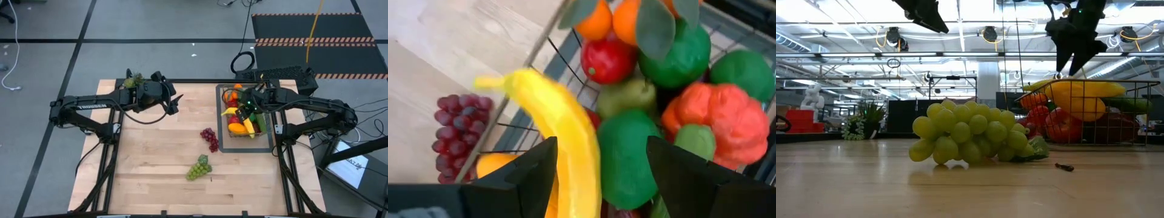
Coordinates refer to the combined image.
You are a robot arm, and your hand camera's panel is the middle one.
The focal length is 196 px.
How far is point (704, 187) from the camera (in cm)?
6.2
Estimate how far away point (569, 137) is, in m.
0.142
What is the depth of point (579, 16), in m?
0.153
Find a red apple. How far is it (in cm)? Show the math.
Position in the image: (606, 59)
Edges: (581, 61), (636, 61)
Apparent size = 636 - 581 = 55 px
Actual size ≈ 5.6 cm
Distance from the camera = focal length * actual size / apparent size = 196 * 5.6 / 55 = 20.0 cm
